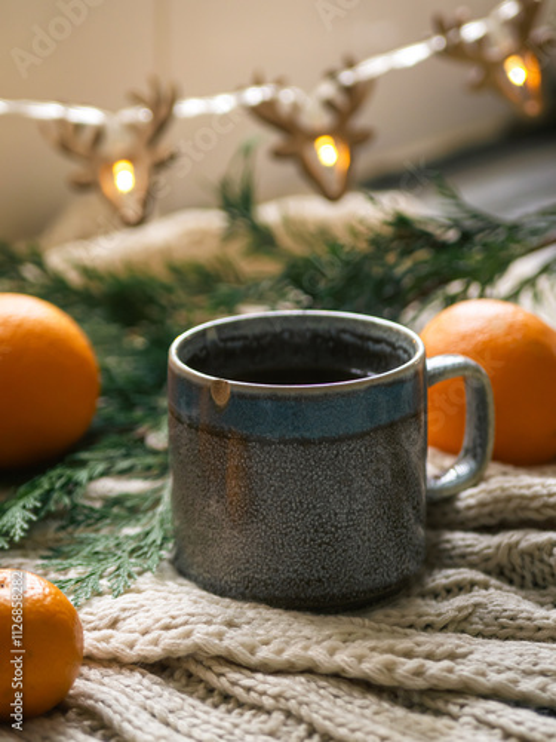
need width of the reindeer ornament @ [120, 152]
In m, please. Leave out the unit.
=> 0.060
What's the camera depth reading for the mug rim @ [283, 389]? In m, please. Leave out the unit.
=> 0.444
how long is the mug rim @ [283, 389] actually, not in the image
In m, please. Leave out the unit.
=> 0.083
